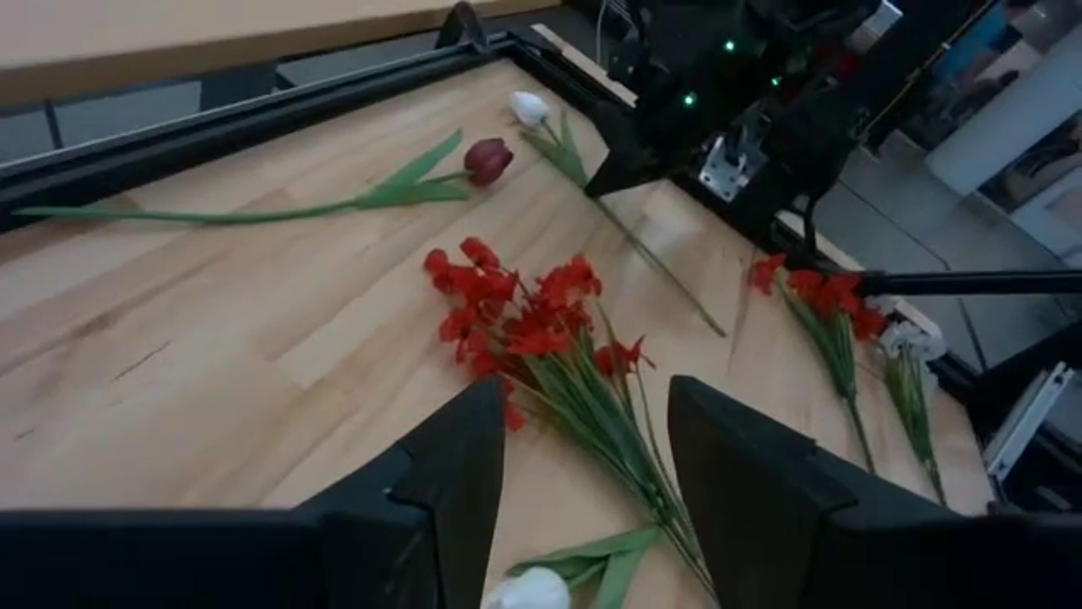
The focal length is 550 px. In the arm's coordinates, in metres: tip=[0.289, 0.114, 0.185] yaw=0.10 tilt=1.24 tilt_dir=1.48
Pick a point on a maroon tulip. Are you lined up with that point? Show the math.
Maroon tulip: at (487, 161)
Spot straight below the gripper: below the image
Offset right in the image ≈ 0.007 m
Offset up in the image ≈ 0.360 m
Image right, in the arm's axes = (cos(yaw), sin(yaw)) = (cos(0.10), sin(0.10)) = (0.995, 0.100)
Image up, in the arm's axes = (-sin(yaw), cos(yaw)) = (-0.100, 0.995)
Move = offset right · image right + offset up · image up = 0.007 · (0.995, 0.100) + 0.360 · (-0.100, 0.995) = (-0.029, 0.359) m
New position = tip + move = (0.289, 0.114) + (-0.029, 0.359) = (0.260, 0.473) m
Length of the move = √((-0.029)² + 0.359²) = 0.360 m
Lined up (within 0.02 m)? 0.360 ≥ 0.02, so no
